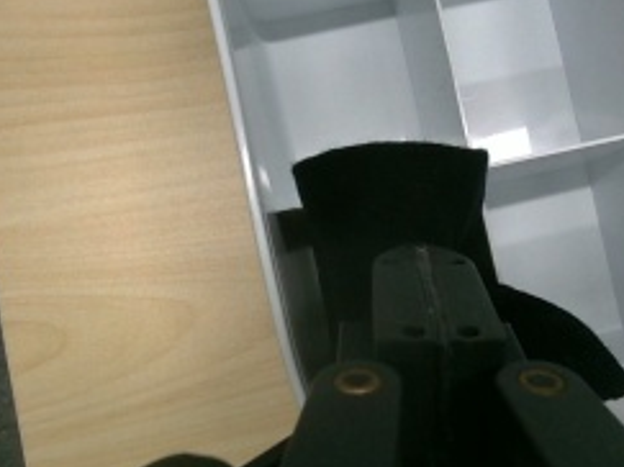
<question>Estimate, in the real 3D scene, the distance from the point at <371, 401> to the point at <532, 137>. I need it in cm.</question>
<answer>17.9 centimetres.</answer>
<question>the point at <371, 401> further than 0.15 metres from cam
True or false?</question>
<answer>False.</answer>
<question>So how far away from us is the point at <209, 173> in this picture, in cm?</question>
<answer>21.9 centimetres.</answer>
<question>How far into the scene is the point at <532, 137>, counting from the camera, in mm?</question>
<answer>214 millimetres.</answer>
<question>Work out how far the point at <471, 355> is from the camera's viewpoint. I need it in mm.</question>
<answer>75 millimetres.</answer>
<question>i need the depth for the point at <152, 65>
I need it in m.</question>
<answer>0.221 metres.</answer>
